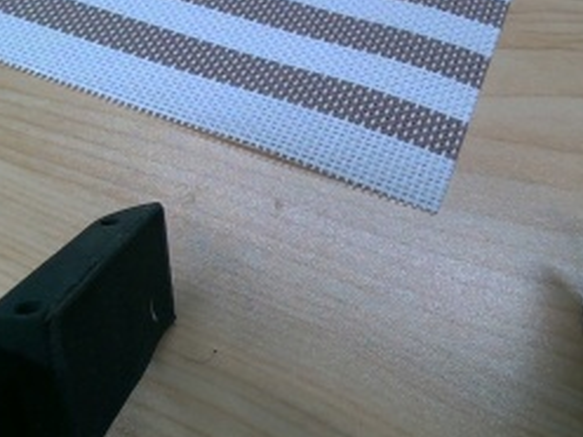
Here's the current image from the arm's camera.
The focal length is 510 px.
Measured from the camera, the point at (386, 372) is 4 inches away.
Between the point at (530, 182) and the point at (231, 55), the one closer to the camera is the point at (530, 182).
The point at (153, 431) has a depth from the camera of 4 inches.
